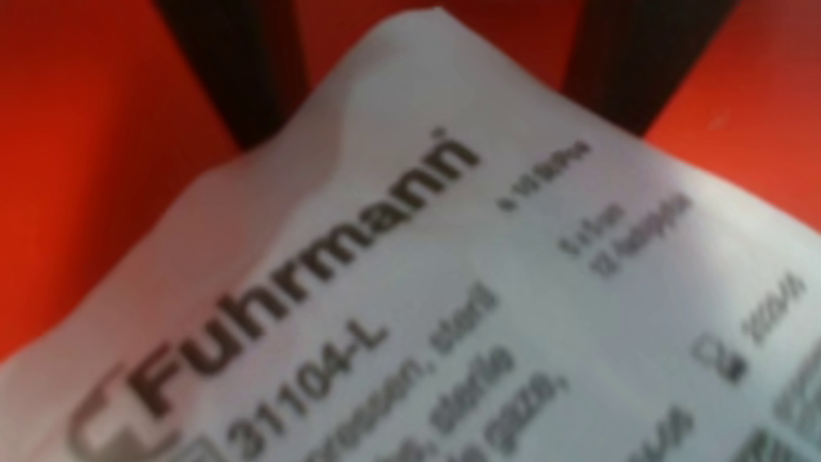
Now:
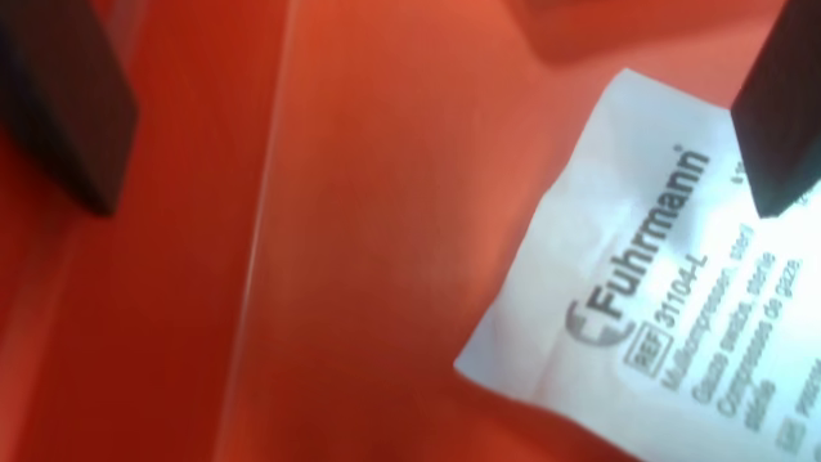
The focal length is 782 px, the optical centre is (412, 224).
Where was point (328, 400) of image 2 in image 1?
out of view
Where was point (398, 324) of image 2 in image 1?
out of view
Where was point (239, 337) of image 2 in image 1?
out of view
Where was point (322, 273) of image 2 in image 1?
out of view
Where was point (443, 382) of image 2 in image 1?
out of view
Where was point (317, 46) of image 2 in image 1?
out of view
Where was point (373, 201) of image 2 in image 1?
out of view
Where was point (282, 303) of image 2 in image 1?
out of view
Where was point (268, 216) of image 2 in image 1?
out of view
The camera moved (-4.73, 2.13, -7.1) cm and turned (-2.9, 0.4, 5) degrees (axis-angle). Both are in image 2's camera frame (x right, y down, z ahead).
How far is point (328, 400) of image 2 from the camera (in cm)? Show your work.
Same point in image 1: out of view, so can't triangulate
Estimated depth ≈ 14.4 cm
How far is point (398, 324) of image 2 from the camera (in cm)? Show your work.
Same point in image 1: out of view, so can't triangulate
Estimated depth ≈ 15.0 cm
